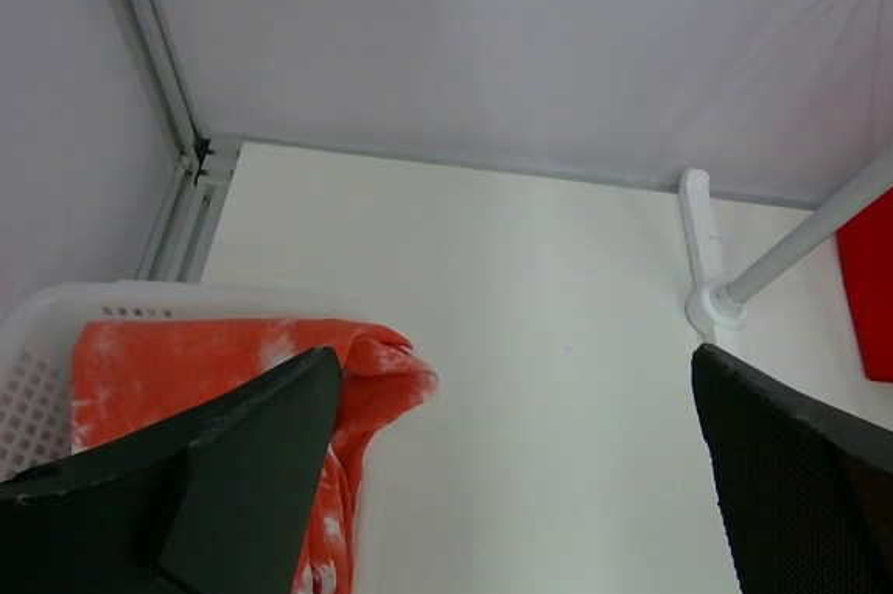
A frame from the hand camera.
sideways alignment to the white basket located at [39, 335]: Left by 0.330 meters.
sensor-to-white basket distance: 0.422 meters.
